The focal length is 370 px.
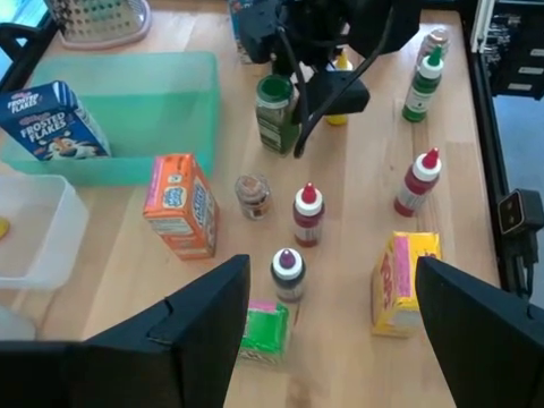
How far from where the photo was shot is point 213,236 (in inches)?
17.56

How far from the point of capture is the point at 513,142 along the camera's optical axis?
1458mm

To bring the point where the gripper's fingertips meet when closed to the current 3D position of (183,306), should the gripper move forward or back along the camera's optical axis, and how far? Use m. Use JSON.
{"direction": "back", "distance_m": 0.036}

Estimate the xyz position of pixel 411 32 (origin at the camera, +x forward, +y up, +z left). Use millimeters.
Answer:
(308, 148, -121)

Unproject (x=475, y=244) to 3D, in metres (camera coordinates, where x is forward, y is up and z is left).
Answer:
(0.434, -0.050, -0.252)

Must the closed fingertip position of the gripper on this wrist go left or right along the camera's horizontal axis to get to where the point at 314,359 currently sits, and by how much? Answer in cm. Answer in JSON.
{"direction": "right", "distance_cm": 2.8}

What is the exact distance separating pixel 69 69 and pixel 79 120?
0.198 m

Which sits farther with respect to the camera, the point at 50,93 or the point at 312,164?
the point at 312,164

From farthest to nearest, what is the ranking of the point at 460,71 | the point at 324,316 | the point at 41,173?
the point at 460,71, the point at 41,173, the point at 324,316

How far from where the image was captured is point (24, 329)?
1.361 ft

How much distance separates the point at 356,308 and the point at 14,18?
257.0 centimetres

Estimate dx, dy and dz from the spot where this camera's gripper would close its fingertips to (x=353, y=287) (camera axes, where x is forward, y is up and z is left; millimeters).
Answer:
(314, -77, -77)

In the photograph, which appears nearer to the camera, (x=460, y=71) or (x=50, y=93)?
(x=50, y=93)

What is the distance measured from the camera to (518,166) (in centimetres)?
140.2

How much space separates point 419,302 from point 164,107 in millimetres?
548

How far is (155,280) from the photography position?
1.466 feet

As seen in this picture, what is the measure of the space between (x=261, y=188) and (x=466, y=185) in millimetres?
276

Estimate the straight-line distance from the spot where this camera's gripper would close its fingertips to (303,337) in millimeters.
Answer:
319

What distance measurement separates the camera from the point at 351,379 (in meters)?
0.377

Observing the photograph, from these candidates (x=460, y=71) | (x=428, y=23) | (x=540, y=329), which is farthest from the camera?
(x=428, y=23)

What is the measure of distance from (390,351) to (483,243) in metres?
0.180

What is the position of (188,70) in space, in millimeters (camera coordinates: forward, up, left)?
(594, 212, 131)

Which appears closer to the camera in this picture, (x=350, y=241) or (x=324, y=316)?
(x=324, y=316)

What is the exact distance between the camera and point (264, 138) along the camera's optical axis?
1.676 feet

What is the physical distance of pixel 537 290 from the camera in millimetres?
1182

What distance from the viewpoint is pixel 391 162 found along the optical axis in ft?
1.636

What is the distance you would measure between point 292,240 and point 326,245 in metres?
0.042
